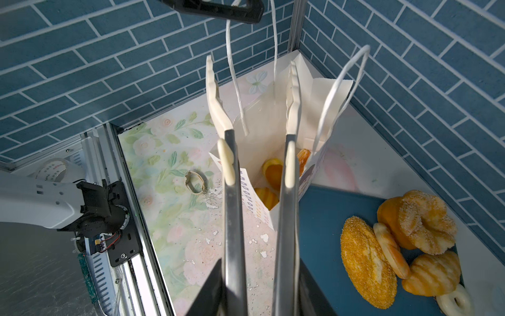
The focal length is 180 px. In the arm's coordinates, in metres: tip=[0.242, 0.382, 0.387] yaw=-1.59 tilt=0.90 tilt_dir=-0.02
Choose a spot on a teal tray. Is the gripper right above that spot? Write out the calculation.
Teal tray: at (328, 219)
Where the gripper would land: (254, 267)
Gap right in the picture: about 0.191 m
Gap up in the picture: about 0.082 m
Picture right, in the arm's axes = (cos(yaw), sin(yaw)) = (cos(-1.59), sin(-1.59)) = (-0.019, -1.000)
Picture up, in the arm's axes = (-sin(yaw), cos(yaw)) = (1.000, -0.019)
Move = gap right * picture right + gap up * picture up = 0.191 * (-0.019, -1.000) + 0.082 * (1.000, -0.019) = (0.078, -0.193) m
Goal = tip + move = (0.242, 0.382) + (0.078, -0.193) = (0.320, 0.189) m
Length of the move = sqrt(0.078^2 + (-0.193)^2) = 0.208 m
Lined up (within 0.02 m)? 0.208 >= 0.02, so no
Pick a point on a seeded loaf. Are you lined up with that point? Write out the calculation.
Seeded loaf: at (366, 262)
Where the gripper would land: (254, 267)
Gap right in the picture: about 0.231 m
Gap up in the picture: about -0.011 m (measured in the arm's xy plane; from this camera angle, the point appears above the landing spot)
Picture right, in the arm's axes = (cos(yaw), sin(yaw)) = (cos(-1.59), sin(-1.59)) = (-0.019, -1.000)
Picture up, in the arm's axes = (-sin(yaw), cos(yaw)) = (1.000, -0.019)
Move = gap right * picture right + gap up * picture up = 0.231 * (-0.019, -1.000) + (-0.011) * (1.000, -0.019) = (-0.015, -0.231) m
Goal = tip + move = (0.242, 0.382) + (-0.015, -0.231) = (0.227, 0.151) m
Length of the move = sqrt((-0.015)^2 + (-0.231)^2) = 0.231 m
Lined up (within 0.02 m)? 0.231 >= 0.02, so no
